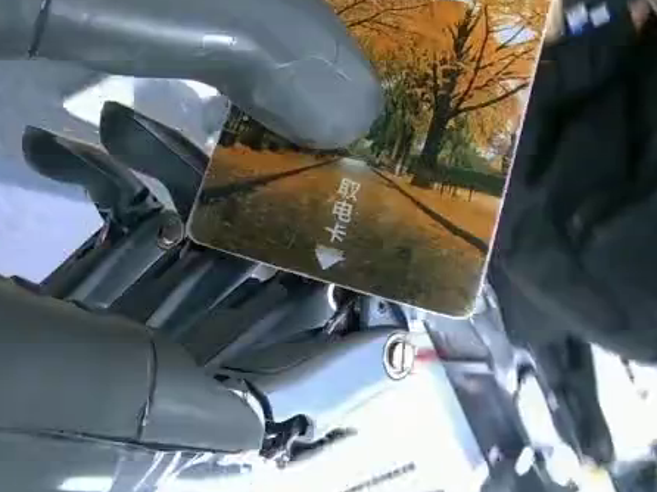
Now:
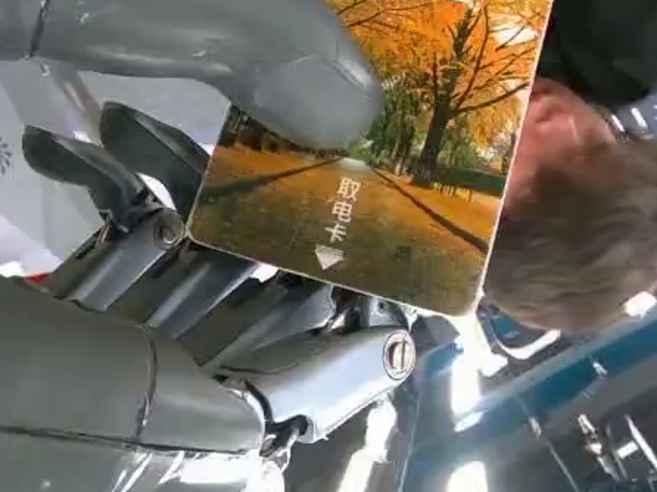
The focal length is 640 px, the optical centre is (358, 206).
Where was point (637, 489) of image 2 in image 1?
out of view
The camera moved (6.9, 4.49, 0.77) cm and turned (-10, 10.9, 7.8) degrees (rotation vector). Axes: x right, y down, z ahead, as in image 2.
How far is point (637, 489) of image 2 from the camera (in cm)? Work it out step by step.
Match in image 1: out of view, so can't triangulate
Depth by eye ≈ 200.5 cm
